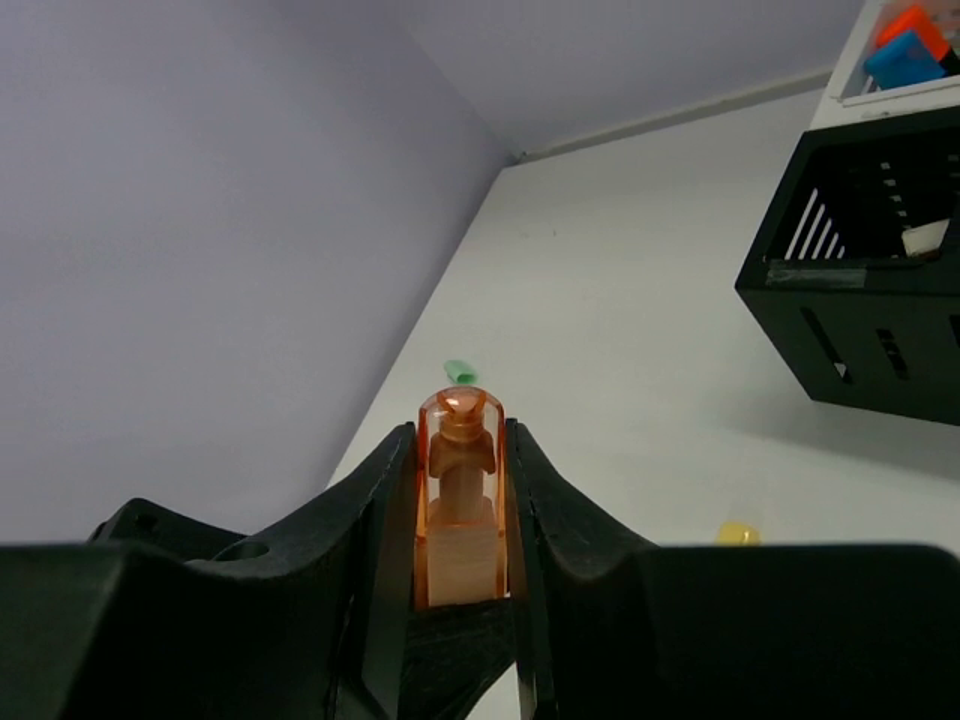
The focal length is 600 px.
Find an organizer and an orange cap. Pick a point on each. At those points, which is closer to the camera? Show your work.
Organizer: at (861, 315), depth ≈ 27.2 cm
Orange cap: at (927, 30), depth ≈ 32.2 cm
Comparison: 27.2 < 32.2
Closer to the camera: organizer
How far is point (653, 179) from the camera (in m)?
0.603
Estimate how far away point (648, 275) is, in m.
0.537
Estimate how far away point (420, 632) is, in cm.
16.0
